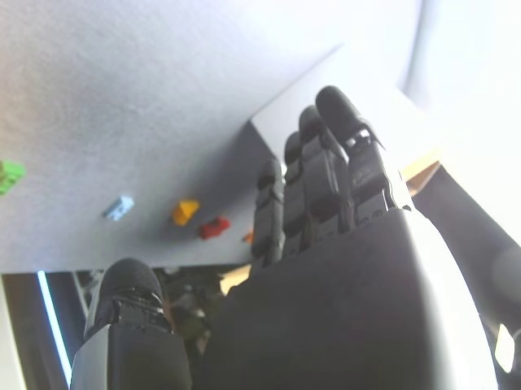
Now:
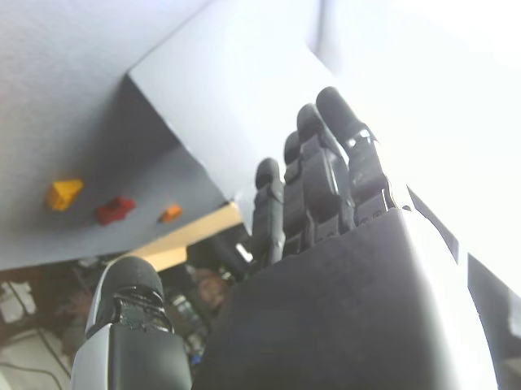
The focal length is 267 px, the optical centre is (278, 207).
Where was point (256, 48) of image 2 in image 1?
[358, 97]
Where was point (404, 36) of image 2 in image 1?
[501, 77]
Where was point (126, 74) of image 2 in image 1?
[249, 120]
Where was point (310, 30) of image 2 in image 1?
[401, 73]
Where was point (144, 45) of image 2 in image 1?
[265, 97]
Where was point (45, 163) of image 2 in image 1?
[179, 187]
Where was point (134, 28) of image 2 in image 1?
[261, 85]
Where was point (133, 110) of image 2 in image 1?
[247, 148]
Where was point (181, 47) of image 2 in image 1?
[294, 98]
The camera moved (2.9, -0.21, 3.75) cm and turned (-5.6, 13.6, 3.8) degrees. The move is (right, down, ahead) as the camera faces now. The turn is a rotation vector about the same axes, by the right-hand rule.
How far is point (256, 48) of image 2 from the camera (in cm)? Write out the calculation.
Match in image 1: (358, 97)
Lens distortion: small
Without the rotation = (358, 97) rotated by (5.6, -13.6, -3.8) degrees = (286, 67)
Parallax in x = 286 - 256 = 30 px
Pixels from centre = 286 - 278 = 8 px
Depth = (focal length * move right - pixels from centre * move ahead) / parallax = (267 * 2.9 - 8 * 3.75) / 30 = (774.3 - 30) / 30 = 744.3 / 30 = 24.8 cm
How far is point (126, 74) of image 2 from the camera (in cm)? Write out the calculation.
Match in image 1: (249, 120)
Lens distortion: small
Without the rotation = (249, 120) rotated by (5.6, -13.6, -3.8) degrees = (172, 88)
Parallax in x = 172 - 126 = 46 px
Pixels from centre = 172 - 278 = -106 px
Depth = (focal length * move right - pixels from centre * move ahead) / parallax = (267 * 2.9 - (-106) * 3.75) / 46 = (774.3 - (-397.5)) / 46 = 1171.8 / 46 = 25.5 cm
